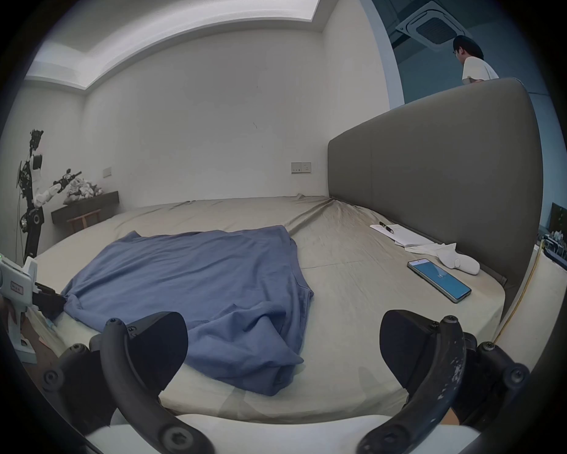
- Range to the spot at pixel [267, 166]?
(A) 144cm
(B) 92cm
- (A) 144cm
- Checking: how far is the spot at pixel [148, 153] from my camera right now?
(A) 64cm
(B) 126cm
- (B) 126cm
- What distance is the spot at pixel [317, 171] from the camera at?
(A) 301cm
(B) 613cm
(C) 73cm
(D) 148cm
- (D) 148cm
- Could you check which is nearer to the camera, the spot at pixel [279, 156] or the spot at pixel [171, 327]?
(A) the spot at pixel [171, 327]
(B) the spot at pixel [279, 156]
- (A) the spot at pixel [171, 327]
- Checking: how far is the spot at pixel [148, 153] from the spot at pixel [317, 171]?
(A) 90cm
(B) 303cm
(C) 49cm
(D) 165cm
- (D) 165cm
- Depth to the spot at pixel [280, 205], please.
(A) 66cm
(B) 108cm
(C) 287cm
(D) 176cm
- (B) 108cm
